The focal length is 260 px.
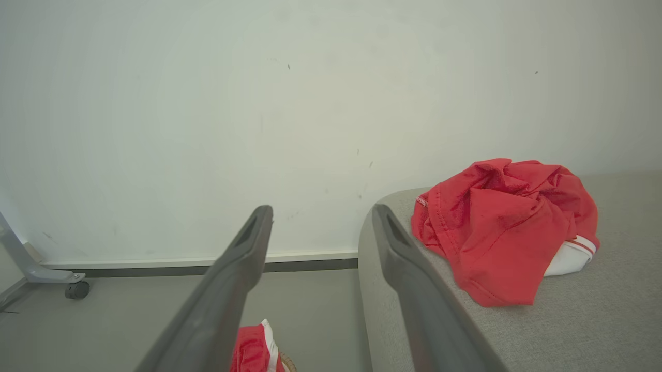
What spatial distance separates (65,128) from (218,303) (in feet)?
2.961

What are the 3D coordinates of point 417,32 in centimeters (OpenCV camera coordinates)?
(18.4, -37.3, 51.5)

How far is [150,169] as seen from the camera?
0.668 m

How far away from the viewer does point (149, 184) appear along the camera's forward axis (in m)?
0.688

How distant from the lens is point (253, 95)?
581mm

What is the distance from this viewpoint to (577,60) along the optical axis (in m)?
0.525

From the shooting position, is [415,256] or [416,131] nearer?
[415,256]

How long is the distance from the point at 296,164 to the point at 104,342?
0.702 meters

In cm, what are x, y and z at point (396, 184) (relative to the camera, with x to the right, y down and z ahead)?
(17.9, -6.2, 67.4)

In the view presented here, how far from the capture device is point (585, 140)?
60.4cm

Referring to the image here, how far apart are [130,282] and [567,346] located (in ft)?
3.561

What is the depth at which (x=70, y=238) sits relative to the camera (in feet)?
2.552

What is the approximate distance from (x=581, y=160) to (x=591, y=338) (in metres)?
0.657

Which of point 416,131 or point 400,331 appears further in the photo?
point 416,131

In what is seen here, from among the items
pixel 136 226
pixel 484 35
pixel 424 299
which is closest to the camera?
pixel 424 299

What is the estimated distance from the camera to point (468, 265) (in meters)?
0.273

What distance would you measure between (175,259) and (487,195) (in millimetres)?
885

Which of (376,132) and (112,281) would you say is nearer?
(376,132)

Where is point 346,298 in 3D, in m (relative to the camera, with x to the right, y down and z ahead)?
(0.045, 0.263, 0.711)

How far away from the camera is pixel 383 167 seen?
2.144 feet

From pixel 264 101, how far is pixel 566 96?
2.367 feet

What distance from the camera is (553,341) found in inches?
8.28

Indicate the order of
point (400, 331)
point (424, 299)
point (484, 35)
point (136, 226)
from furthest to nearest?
point (136, 226)
point (484, 35)
point (400, 331)
point (424, 299)
